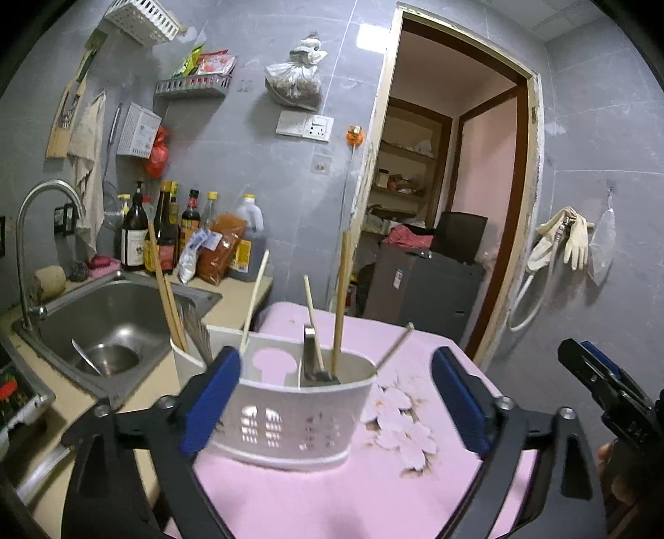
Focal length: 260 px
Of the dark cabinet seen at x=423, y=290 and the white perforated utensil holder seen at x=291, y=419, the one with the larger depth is the dark cabinet.
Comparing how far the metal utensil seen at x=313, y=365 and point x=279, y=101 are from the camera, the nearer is the metal utensil seen at x=313, y=365.
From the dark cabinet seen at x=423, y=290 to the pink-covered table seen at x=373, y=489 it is 45.5 inches.
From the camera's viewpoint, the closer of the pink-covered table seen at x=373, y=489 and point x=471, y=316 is the pink-covered table seen at x=373, y=489.
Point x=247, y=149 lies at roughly 27.9 inches from the camera.
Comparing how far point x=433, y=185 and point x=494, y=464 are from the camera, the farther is point x=433, y=185.
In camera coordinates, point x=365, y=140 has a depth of 28.7 inches.
